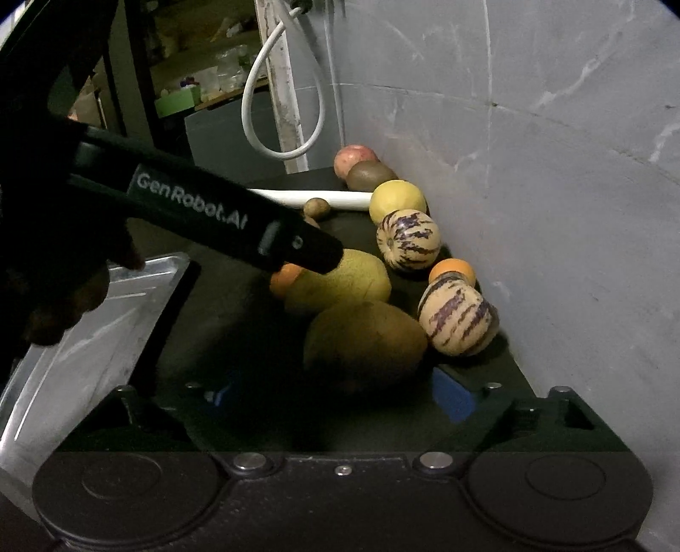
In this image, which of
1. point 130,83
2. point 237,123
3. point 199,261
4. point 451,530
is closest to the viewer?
point 451,530

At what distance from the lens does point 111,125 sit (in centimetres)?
106.4

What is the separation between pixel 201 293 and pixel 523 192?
0.277 m

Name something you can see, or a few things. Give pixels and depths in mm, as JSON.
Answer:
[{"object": "metal tray", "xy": [106, 331], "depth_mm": 254}, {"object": "brownish fruit", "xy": [366, 344], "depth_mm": 156}, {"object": "wall", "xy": [574, 212], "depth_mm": 116}]

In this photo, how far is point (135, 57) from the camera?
119.9 cm

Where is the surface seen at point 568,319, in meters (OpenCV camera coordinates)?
(0.115, 0.014, 0.135)

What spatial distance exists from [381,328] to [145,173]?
12.5 centimetres

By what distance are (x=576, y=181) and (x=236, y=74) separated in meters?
2.063

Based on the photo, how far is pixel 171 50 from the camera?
129.4 cm

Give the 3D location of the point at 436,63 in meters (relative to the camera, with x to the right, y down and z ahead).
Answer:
(0.072, -0.181, 0.196)

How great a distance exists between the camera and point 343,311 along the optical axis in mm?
166

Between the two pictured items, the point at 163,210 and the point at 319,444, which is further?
the point at 319,444

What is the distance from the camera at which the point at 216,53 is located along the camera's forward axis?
1.410 m

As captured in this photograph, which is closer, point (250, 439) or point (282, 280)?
point (250, 439)

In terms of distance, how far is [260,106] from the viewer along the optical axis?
0.953m

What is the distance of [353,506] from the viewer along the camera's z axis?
0.044 meters

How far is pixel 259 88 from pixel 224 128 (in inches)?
7.56

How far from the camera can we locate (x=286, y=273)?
238 mm
